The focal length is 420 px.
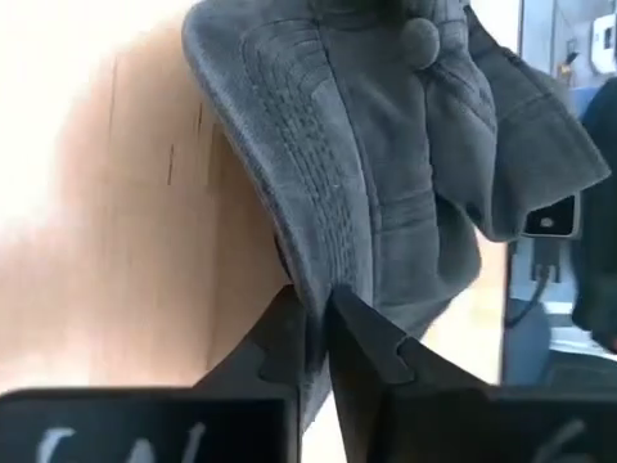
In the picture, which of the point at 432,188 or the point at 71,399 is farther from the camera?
the point at 432,188

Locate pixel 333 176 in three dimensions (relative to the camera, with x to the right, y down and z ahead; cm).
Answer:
(0.7, -1.5, 11.8)

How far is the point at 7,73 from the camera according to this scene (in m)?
0.11

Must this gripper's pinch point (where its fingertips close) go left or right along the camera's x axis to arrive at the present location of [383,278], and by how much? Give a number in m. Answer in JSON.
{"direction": "right", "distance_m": 0.023}

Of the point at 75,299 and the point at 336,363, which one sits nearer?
the point at 336,363

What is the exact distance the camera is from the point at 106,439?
0.03 meters

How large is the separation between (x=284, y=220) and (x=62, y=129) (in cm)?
7.3

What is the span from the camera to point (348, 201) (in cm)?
12.2

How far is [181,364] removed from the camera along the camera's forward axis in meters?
0.15

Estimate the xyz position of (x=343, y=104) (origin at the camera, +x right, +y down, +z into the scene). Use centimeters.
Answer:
(1.0, -3.8, 12.8)

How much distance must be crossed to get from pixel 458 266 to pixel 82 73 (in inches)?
5.55

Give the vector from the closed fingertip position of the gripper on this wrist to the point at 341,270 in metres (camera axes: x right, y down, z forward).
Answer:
(0.007, -0.009, 0.008)

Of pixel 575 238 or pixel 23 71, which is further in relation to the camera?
pixel 575 238

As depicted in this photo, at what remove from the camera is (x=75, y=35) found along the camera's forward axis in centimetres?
11.8

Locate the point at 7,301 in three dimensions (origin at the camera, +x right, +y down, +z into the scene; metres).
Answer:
(-0.082, 0.019, 0.107)

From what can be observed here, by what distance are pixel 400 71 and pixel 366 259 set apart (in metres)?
0.06

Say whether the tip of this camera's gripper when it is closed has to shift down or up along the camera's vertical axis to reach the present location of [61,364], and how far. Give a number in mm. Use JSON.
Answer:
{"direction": "down", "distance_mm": 19}

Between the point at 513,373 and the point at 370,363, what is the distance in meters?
0.41

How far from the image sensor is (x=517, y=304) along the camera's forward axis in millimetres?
408

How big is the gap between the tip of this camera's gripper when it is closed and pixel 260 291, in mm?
67

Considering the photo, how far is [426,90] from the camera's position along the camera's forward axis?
13.7 cm

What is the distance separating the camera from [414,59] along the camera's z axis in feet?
0.43

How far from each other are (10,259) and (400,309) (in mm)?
121

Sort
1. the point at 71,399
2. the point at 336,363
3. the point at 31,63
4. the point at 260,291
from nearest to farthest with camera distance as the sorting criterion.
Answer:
the point at 71,399
the point at 336,363
the point at 31,63
the point at 260,291

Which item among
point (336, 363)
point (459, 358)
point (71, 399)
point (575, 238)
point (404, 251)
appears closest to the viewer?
point (71, 399)

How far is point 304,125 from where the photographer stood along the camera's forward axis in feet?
0.37
